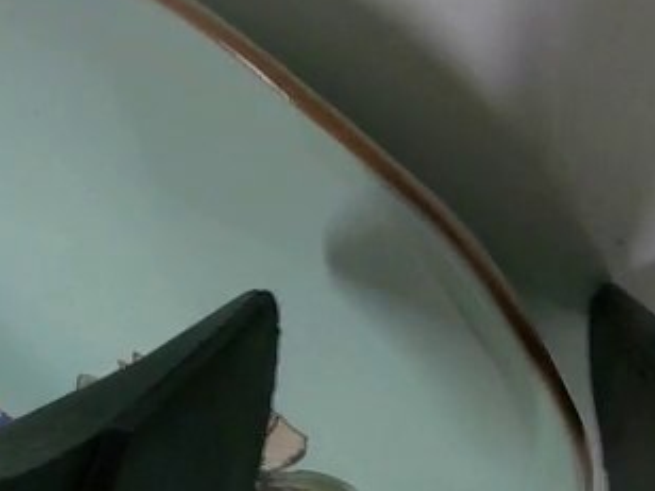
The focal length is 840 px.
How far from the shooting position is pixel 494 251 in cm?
15.3

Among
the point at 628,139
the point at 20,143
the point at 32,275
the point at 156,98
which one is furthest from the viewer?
the point at 32,275

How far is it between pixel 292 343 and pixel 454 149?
0.067 meters

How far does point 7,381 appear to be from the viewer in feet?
0.872

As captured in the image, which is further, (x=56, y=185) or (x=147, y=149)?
(x=56, y=185)

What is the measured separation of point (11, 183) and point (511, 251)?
11.9 cm

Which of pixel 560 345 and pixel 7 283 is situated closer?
pixel 560 345

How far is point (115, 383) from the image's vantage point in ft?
0.344

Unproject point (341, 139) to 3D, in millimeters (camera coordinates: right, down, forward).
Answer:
(2, -15, 123)

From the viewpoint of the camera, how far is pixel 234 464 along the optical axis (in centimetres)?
12.4

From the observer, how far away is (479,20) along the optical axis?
122 mm

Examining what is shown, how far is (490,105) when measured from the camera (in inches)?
5.18

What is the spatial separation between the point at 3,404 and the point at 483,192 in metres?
0.188

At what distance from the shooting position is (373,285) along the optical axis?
6.17 inches

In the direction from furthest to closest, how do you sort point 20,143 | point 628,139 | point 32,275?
point 32,275, point 20,143, point 628,139

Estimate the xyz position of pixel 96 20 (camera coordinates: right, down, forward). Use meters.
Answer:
(-0.036, -0.035, 0.136)

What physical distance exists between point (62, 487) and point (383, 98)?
0.283ft

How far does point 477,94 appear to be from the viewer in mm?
132

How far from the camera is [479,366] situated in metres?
0.157

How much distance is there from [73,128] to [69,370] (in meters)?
0.103

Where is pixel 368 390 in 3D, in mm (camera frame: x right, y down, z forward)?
(10, 32, 187)

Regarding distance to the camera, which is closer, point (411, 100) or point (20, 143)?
point (411, 100)

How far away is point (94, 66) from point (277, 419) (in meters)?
0.106
